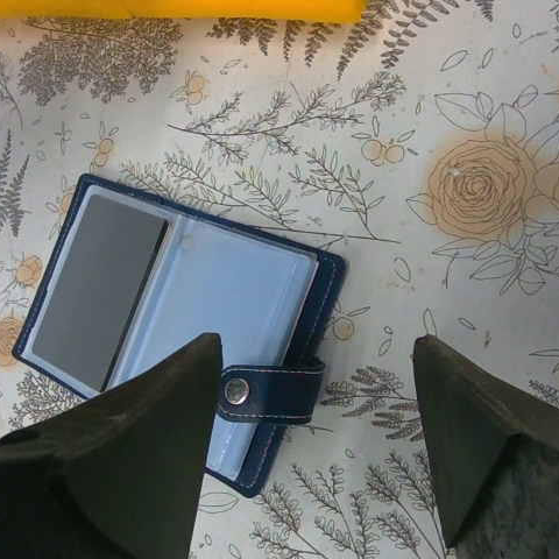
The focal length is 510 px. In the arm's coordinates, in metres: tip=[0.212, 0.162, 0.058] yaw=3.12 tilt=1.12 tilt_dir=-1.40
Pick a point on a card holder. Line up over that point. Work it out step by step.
Card holder: pixel (161, 273)
Where the gripper would land: (369, 358)
Error right in the image ~ -0.095 m
Error up in the image ~ 0.041 m
Image right, in the arm's axes = (cos(yaw), sin(yaw)) = (cos(3.12), sin(3.12)) = (-1.000, 0.022)
Image up, in the arm's axes = (-sin(yaw), cos(yaw)) = (-0.022, -1.000)
Move = error right * image right + error up * image up = -0.095 * (-1.000, 0.022) + 0.041 * (-0.022, -1.000) = (0.094, -0.043) m
New position = tip + move = (0.212, 0.162) + (0.094, -0.043) = (0.306, 0.119) m
Distance to move = sqrt(0.094**2 + (-0.043)**2) = 0.103 m
Lined up already (within 0.02 m)? 0.103 >= 0.02, so no
